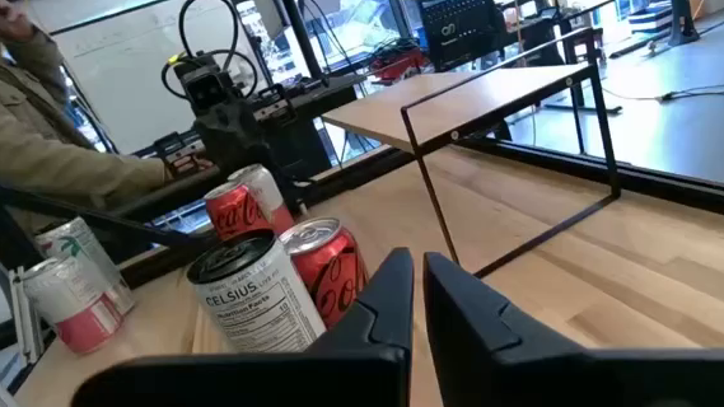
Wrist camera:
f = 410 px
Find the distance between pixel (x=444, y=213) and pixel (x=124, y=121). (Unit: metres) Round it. ~2.85 m
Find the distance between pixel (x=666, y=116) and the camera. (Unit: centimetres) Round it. Close to 250 cm.
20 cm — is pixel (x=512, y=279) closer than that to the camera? no
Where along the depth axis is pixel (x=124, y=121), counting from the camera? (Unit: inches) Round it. Pixel (x=124, y=121) sits about 109 in away.
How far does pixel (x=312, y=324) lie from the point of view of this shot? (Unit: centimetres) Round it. That's 25 cm.
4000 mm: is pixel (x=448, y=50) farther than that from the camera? no
